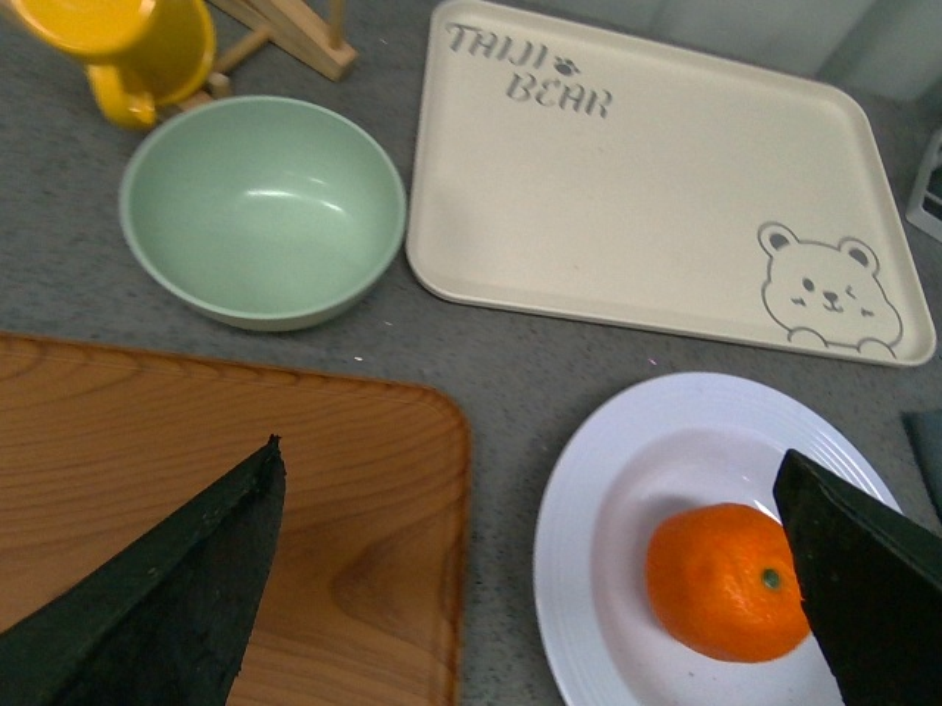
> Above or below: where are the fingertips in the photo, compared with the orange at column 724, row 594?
above
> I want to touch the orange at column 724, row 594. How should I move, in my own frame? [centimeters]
9.9 right, 14.5 down and 8.7 forward
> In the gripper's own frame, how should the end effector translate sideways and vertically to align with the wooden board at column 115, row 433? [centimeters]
17.6 left and 9.9 down
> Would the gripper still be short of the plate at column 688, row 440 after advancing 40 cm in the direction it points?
nope
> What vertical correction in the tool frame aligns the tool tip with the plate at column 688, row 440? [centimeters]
13.3 down
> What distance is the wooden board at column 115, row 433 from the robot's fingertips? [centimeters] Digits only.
24.7
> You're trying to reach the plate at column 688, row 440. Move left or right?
right
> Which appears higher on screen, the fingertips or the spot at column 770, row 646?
the fingertips
